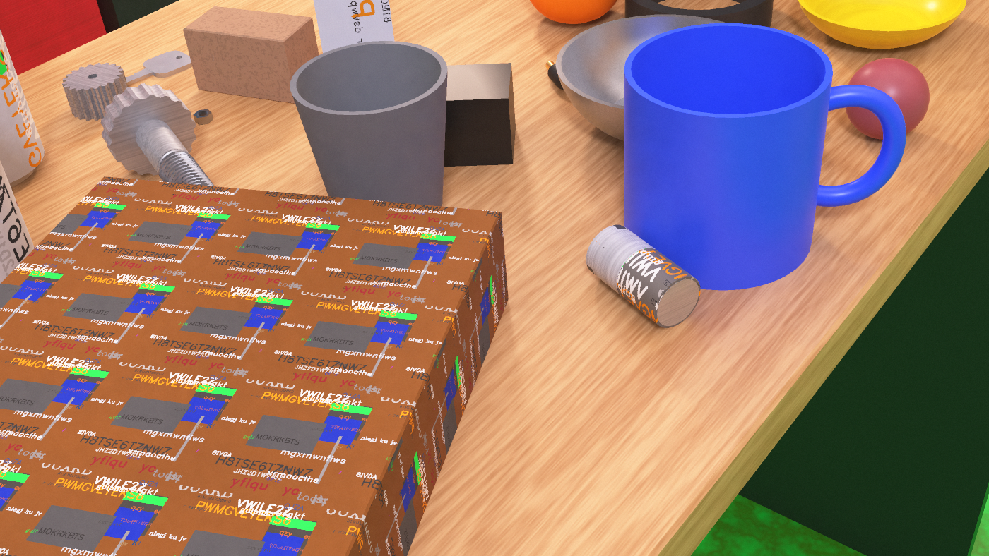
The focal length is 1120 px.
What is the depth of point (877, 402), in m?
1.084
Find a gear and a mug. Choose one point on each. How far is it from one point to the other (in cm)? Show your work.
Gear: pixel (93, 89), depth ~ 67.2 cm
Mug: pixel (740, 166), depth ~ 46.9 cm
Offset across the image ~ 35.1 cm
Depth offset = 67.2 - 46.9 = 20.3 cm
Distance = sqrt(offset across the image**2 + depth offset**2) = sqrt(35.1**2 + 20.3**2) = 40.5 cm
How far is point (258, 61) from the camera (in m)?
0.672
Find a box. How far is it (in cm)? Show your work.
Pixel: (249, 51)
Edge pixels: (244, 96), (254, 11)
Size in pixels = sqrt((254 - 244)**2 + (96 - 11)**2) = 86 px
Real size ~ 5.2 cm
Depth = focal length * real size / size in pixels = 1120 * 5.2 / 86 = 67.7 cm
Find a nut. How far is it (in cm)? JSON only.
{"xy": [203, 116], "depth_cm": 66.6}
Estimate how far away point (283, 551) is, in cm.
34.4
